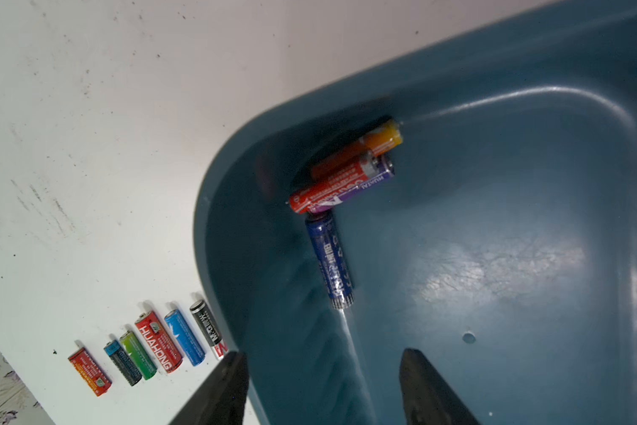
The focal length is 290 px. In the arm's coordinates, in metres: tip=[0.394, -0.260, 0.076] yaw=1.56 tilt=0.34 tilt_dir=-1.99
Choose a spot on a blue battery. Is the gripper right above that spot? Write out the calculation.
Blue battery: pixel (331, 259)
Going straight down, the gripper lands at: (364, 265)
Gap right in the picture ≈ -0.016 m
Gap up in the picture ≈ 0.006 m
Picture right, in the arm's axes = (cos(yaw), sin(yaw)) = (cos(1.56), sin(1.56)) = (0.011, 1.000)
Picture up, in the arm's axes = (-sin(yaw), cos(yaw)) = (-1.000, 0.011)
Move = gap right × picture right + gap up × picture up = -0.016 × (0.011, 1.000) + 0.006 × (-1.000, 0.011) = (-0.006, -0.016) m
Goal = tip + move = (0.394, -0.260) + (-0.006, -0.016) = (0.388, -0.276) m
Distance to move = √((-0.006)² + (-0.016)²) = 0.017 m
Lined up (within 0.02 m)? 0.017 < 0.02, so yes
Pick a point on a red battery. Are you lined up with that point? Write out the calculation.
Red battery: pixel (337, 190)
Going straight down, the gripper lands at: (364, 265)
Gap right in the picture ≈ -0.010 m
Gap up in the picture ≈ 0.043 m
Picture right, in the arm's axes = (cos(yaw), sin(yaw)) = (cos(1.56), sin(1.56)) = (0.011, 1.000)
Picture up, in the arm's axes = (-sin(yaw), cos(yaw)) = (-1.000, 0.011)
Move = gap right × picture right + gap up × picture up = -0.010 × (0.011, 1.000) + 0.043 × (-1.000, 0.011) = (-0.043, -0.010) m
Goal = tip + move = (0.394, -0.260) + (-0.043, -0.010) = (0.351, -0.270) m
Distance to move = √((-0.043)² + (-0.010)²) = 0.044 m
Lined up (within 0.02 m)? 0.044 ≥ 0.02, so no
